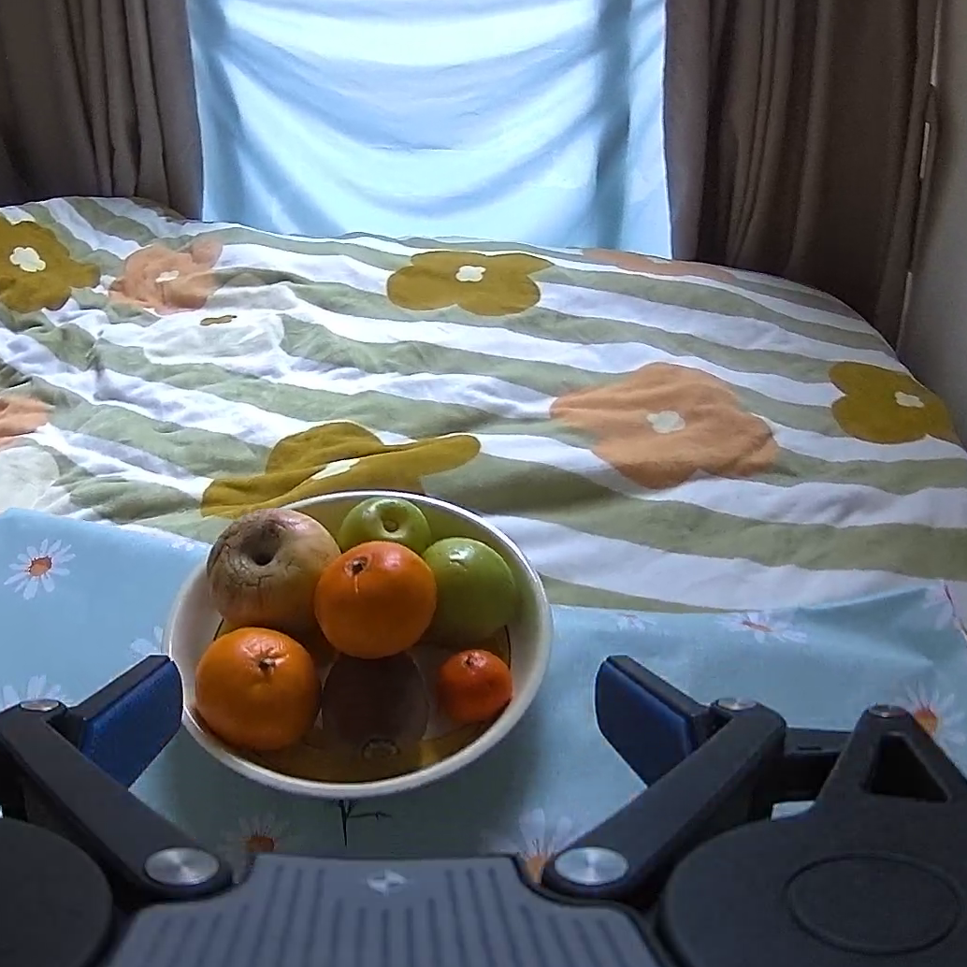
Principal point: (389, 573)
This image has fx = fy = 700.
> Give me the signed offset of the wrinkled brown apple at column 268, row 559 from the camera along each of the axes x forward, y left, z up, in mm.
(350, 58, -30)
